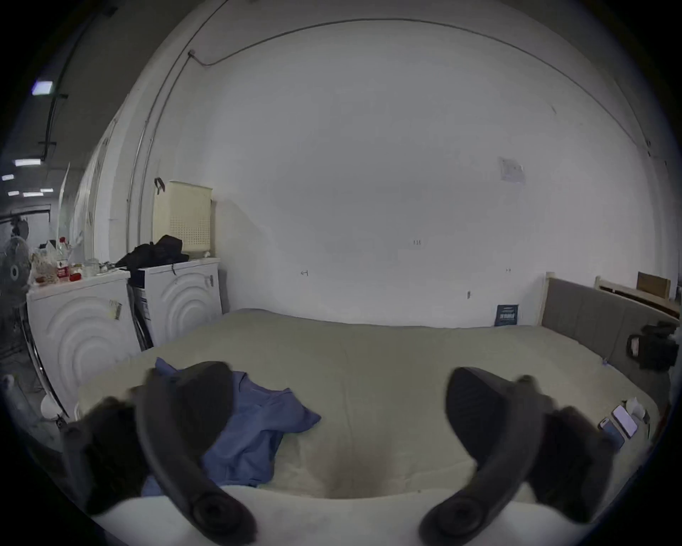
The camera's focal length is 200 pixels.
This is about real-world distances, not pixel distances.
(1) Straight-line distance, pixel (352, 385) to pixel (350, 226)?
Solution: 813 mm
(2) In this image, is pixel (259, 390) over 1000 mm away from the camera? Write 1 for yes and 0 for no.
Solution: 0
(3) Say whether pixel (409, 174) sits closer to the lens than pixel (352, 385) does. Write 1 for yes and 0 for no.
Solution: 0
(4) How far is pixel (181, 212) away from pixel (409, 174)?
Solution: 1379 mm
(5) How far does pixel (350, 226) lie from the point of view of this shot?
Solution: 1097 mm
